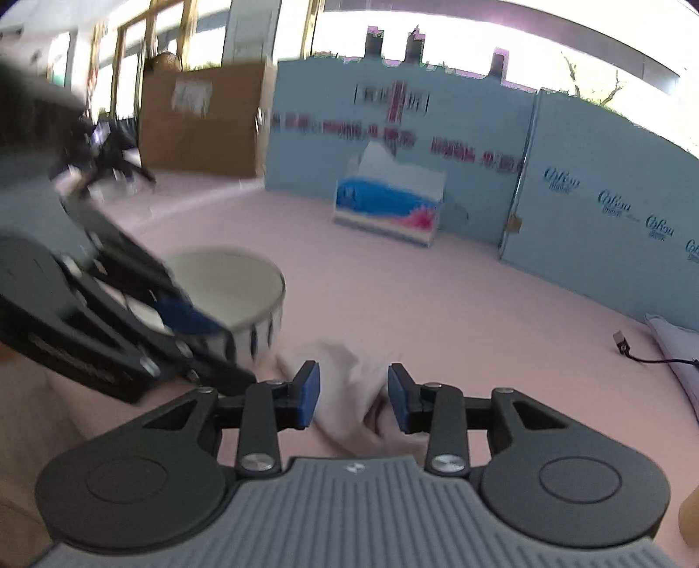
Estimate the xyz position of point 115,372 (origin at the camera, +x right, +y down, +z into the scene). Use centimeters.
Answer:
(-8.4, 3.0, 9.0)

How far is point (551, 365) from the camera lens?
0.862 feet

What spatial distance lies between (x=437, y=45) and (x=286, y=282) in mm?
3337

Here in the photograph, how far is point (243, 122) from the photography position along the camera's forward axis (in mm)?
627

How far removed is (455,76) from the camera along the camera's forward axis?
42.8 cm

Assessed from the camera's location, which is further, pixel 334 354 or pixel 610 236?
pixel 610 236

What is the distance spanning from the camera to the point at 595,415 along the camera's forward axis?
20.6 cm

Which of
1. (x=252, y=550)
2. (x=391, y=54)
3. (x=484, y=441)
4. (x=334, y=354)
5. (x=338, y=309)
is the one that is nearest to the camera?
(x=252, y=550)

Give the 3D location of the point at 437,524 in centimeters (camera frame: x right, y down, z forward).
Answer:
(1.3, 3.5, 3.8)

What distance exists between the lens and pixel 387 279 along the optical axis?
36.4 centimetres

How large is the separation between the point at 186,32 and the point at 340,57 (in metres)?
3.386

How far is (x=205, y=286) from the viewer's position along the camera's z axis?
237mm

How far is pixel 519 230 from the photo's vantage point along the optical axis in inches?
17.24

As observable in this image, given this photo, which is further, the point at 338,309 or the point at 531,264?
the point at 531,264

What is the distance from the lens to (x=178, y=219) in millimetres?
443

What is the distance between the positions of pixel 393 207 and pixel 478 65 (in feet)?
9.960

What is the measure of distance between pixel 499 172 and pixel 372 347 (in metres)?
0.389

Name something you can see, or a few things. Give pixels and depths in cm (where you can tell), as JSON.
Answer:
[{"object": "bowl", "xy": [227, 280], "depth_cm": 24.1}, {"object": "cloth", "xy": [350, 393]}]
